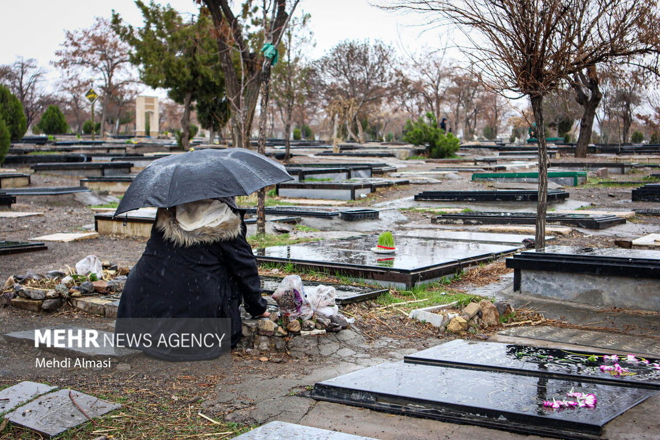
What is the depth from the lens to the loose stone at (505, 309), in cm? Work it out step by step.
Opposite edges: (499, 301), (506, 315)
Actual size parallel to the image plane: about 13.1 cm
Size in pixels = sqrt((506 - 499)^2 + (315 - 301)^2) = 16 px
Focal length: about 650 px
Distance = focal length * actual size / size in pixels = 650 * 13.1 / 16 = 532.2 cm
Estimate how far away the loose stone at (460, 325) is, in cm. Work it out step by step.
Opposite edges: (445, 329), (473, 323)
Actual size parallel to the image plane: about 22.1 cm
Size in pixels = sqrt((473 - 445)^2 + (329 - 323)^2) = 29 px
Distance = focal length * actual size / size in pixels = 650 * 22.1 / 29 = 495.3 cm
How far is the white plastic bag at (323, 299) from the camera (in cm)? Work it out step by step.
Opposite edges: (306, 294), (336, 294)
Actual size parallel to the image plane: about 23.6 cm
Size in pixels = 336 - 306 = 30 px
Distance = focal length * actual size / size in pixels = 650 * 23.6 / 30 = 511.3 cm
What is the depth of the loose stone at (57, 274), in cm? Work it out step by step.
Opposite edges: (45, 275), (66, 274)
Actual size parallel to the image plane: about 20.7 cm
Size in pixels = sqrt((66 - 45)^2 + (275 - 274)^2) = 21 px
Distance = focal length * actual size / size in pixels = 650 * 20.7 / 21 = 640.7 cm
